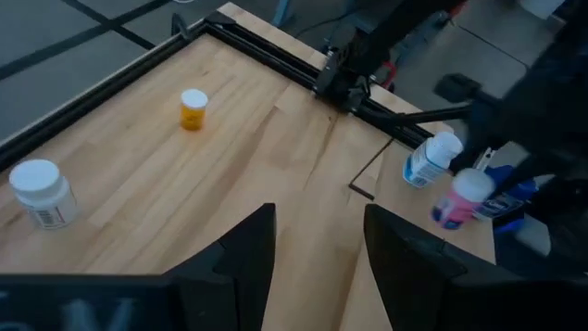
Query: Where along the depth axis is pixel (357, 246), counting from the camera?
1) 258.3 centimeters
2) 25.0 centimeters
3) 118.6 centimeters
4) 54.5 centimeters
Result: 4
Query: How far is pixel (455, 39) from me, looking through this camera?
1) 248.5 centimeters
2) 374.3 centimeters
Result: 2
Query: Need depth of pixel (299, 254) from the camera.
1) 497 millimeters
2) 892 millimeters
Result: 1
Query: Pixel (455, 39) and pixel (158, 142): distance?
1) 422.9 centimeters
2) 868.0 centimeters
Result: 1
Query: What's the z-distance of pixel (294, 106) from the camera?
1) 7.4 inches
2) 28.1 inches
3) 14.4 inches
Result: 2
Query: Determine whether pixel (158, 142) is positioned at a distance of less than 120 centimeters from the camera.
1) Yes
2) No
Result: 1
